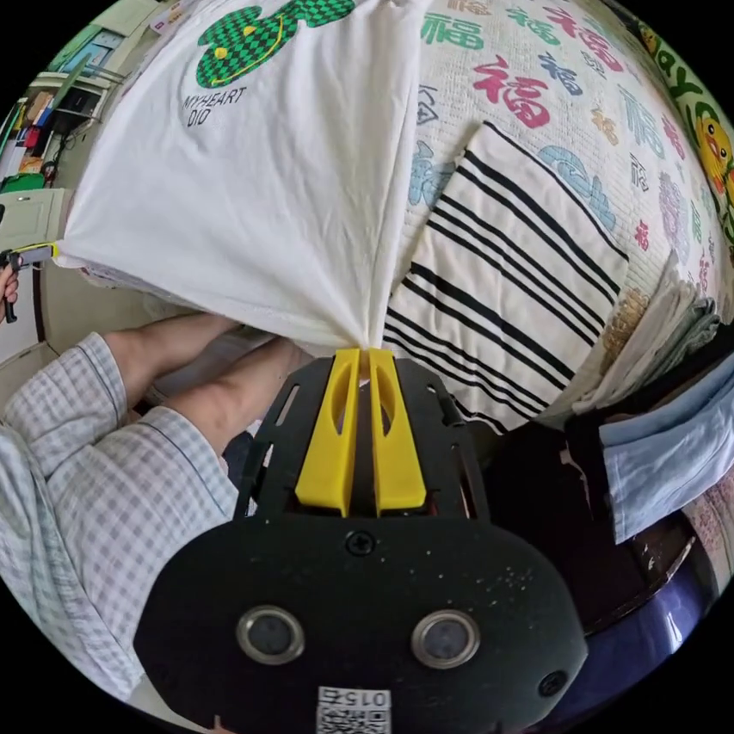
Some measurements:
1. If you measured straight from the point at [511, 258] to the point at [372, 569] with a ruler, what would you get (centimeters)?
39.9 cm
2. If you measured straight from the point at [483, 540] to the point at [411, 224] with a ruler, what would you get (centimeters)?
35.9 cm
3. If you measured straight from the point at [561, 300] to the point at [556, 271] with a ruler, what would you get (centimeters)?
5.1 cm
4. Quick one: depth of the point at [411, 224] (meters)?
0.306 m
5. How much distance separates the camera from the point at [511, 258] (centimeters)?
30.6 cm
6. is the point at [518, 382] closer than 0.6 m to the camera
Yes
